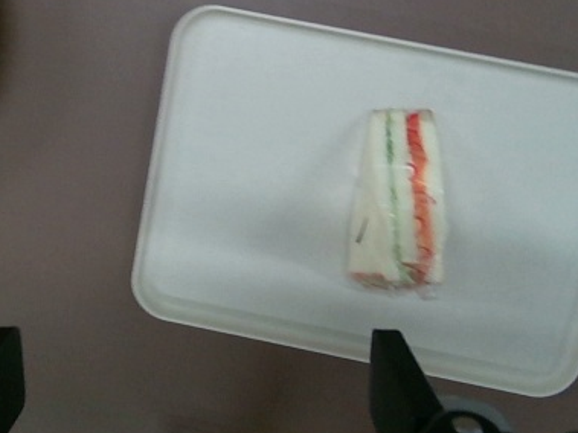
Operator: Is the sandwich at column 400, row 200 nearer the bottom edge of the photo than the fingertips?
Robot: No.
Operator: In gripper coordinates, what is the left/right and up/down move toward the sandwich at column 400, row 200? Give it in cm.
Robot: Move the gripper 12.6 cm right and 3.0 cm down.
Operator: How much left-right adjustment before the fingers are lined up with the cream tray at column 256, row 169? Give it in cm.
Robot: Best guess: 2.4 cm right.
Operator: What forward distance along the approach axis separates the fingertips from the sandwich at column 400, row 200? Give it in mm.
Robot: Looks like 261 mm.
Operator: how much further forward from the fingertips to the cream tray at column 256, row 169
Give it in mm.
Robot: I'd say 326 mm.
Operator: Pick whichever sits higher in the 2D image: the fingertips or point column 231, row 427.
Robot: In the 2D image, the fingertips appear higher than point column 231, row 427.
